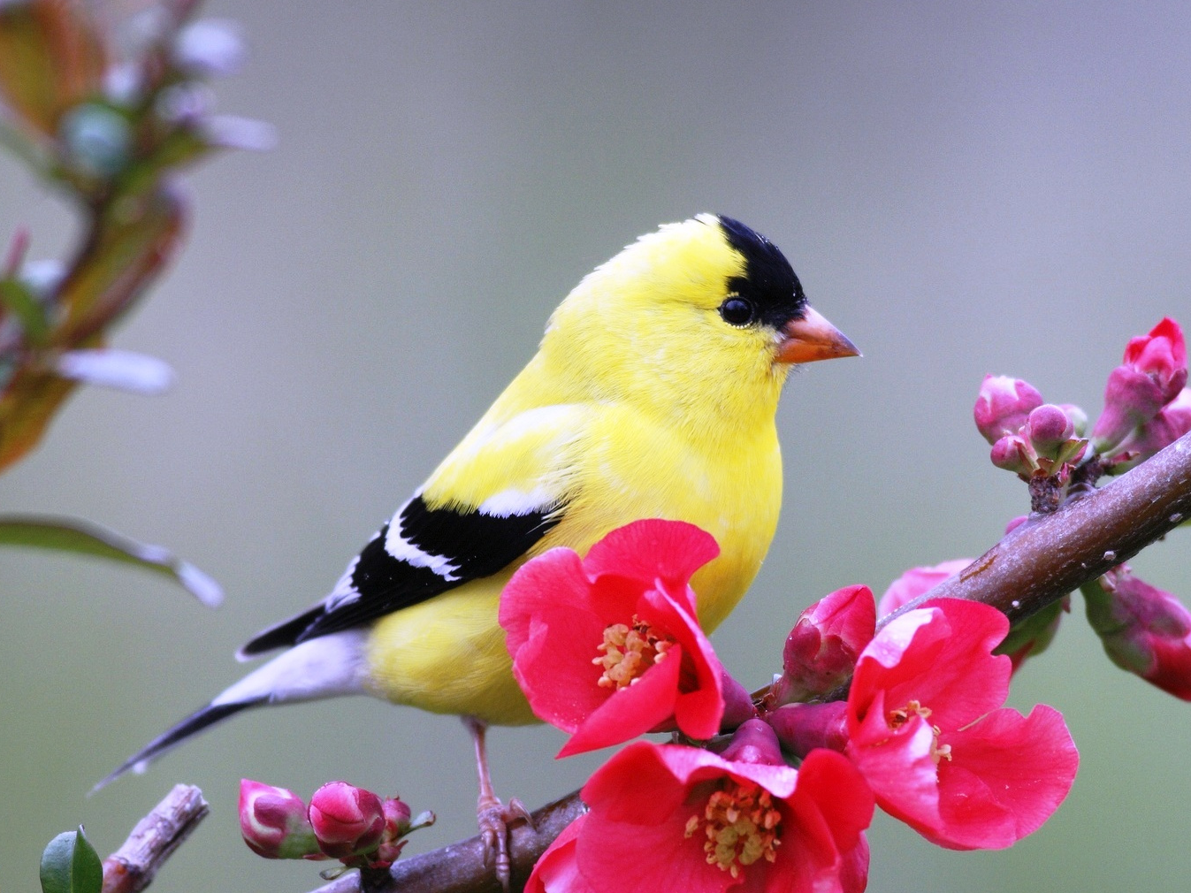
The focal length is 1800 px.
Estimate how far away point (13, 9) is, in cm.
12.3
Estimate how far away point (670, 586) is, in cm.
14.6
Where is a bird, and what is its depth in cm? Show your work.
Position in the image: (564, 479)
Edges: (102, 785), (795, 276)
Size in the image = √((795 − 102)² + (785 − 276)²) = 860 px
Actual size ≈ 11.5 cm
Distance from the camera = focal length × actual size / size in the image = 1800 × 11.5 / 860 = 24.1 cm
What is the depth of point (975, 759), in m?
0.152
